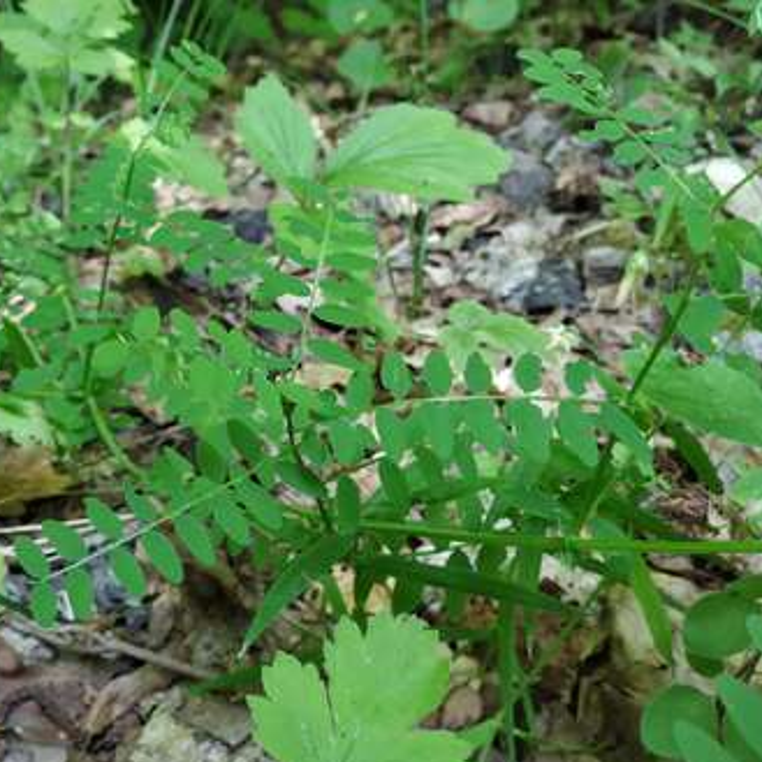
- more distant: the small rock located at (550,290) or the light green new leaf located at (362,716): The small rock
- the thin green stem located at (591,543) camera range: 19 inches
